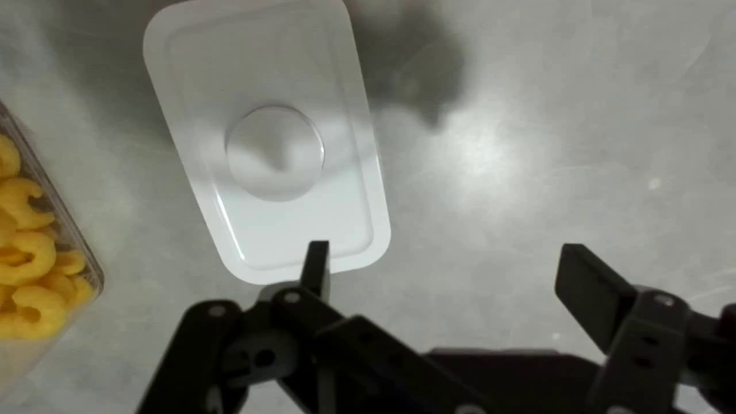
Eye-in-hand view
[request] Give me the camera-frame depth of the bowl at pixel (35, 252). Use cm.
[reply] 25.5 centimetres.
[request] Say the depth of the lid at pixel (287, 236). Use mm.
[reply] 253 millimetres.
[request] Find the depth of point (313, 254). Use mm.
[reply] 139 millimetres.
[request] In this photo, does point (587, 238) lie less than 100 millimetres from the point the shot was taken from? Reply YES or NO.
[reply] NO.
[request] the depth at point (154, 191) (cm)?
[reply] 27.7 centimetres.
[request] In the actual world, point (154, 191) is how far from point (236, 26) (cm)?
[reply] 13.0 centimetres.
